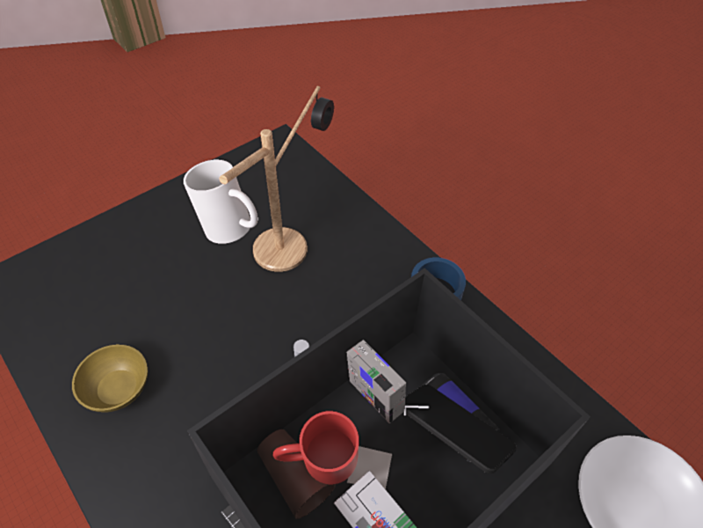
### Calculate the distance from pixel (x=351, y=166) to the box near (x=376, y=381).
192.6 centimeters

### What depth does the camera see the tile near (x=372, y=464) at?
85.4 centimeters

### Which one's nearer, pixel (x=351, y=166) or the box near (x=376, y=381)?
the box near (x=376, y=381)

